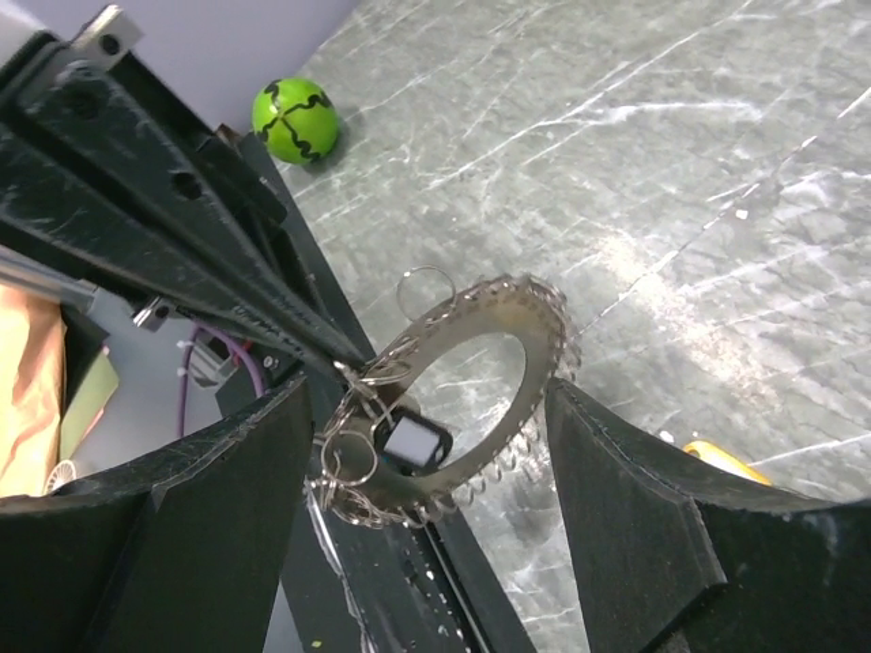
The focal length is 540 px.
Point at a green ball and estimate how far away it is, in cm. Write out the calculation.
Location: (294, 119)
Edges: (263, 142), (328, 98)
Size in the image = √((328 - 263)² + (142 - 98)²) = 78 px
Real size ≈ 7.6 cm
Distance = focal length × real size / size in the image = 540 × 7.6 / 78 = 52.6 cm
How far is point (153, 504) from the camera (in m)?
0.070
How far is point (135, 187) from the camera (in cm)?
15.9
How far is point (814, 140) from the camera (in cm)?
31.4
